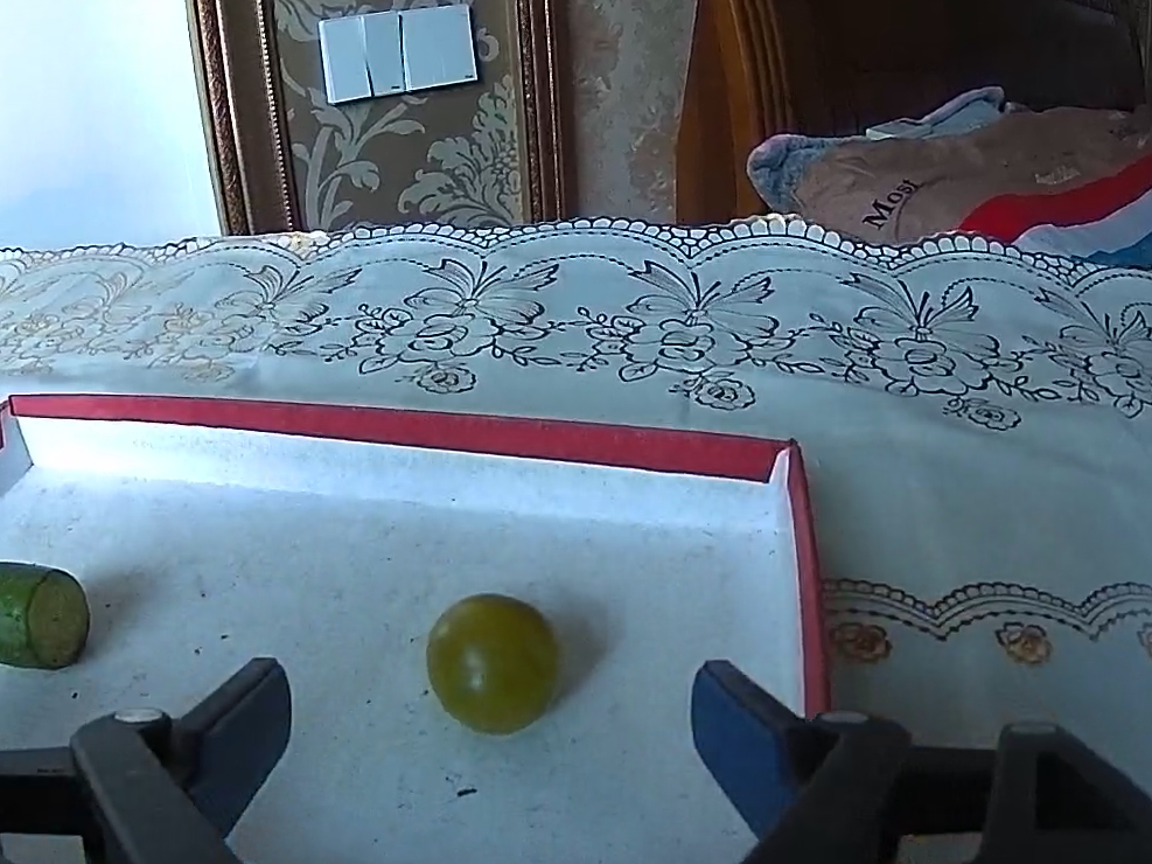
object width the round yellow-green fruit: 3.2 centimetres
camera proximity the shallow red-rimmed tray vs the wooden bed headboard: The shallow red-rimmed tray
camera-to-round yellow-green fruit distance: 20.1 centimetres
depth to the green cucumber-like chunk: 22.5 centimetres
